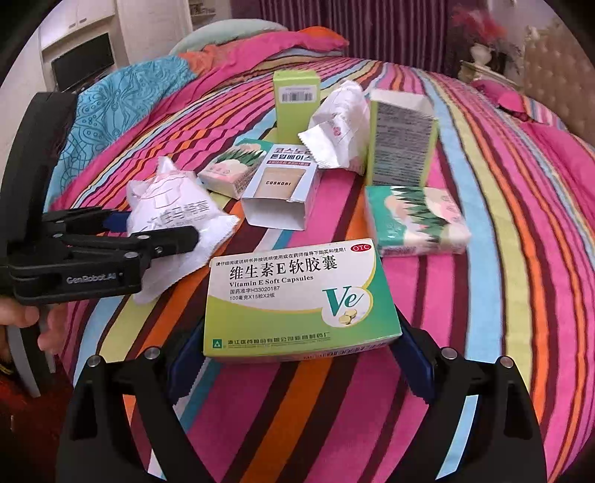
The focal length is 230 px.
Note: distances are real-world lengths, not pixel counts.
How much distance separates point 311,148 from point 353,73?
2.065 ft

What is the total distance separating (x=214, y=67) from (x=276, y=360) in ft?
2.414

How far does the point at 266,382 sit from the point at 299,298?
0.178ft

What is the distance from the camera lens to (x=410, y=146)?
0.451 ft

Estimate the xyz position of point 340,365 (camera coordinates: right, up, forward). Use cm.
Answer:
(2.1, -6.4, 10.9)

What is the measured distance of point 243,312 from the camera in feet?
0.312

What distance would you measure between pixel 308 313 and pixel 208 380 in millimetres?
75

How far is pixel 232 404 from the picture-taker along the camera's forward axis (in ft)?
0.320

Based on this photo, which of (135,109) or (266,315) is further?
(135,109)

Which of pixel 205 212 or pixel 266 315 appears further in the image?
pixel 205 212

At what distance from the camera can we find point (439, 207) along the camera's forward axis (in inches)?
5.51

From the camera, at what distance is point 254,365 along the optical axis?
11.2 centimetres

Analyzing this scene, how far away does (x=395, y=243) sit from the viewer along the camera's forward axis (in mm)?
133

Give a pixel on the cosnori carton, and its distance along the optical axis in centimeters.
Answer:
(279, 193), 15.5 centimeters

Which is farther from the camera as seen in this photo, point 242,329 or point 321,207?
point 321,207

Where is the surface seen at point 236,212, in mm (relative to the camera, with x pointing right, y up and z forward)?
(-56, 28, 188)

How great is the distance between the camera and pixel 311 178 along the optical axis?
0.532 ft

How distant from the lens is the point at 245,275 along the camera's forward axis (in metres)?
0.106

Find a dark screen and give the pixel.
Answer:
(82, 63)
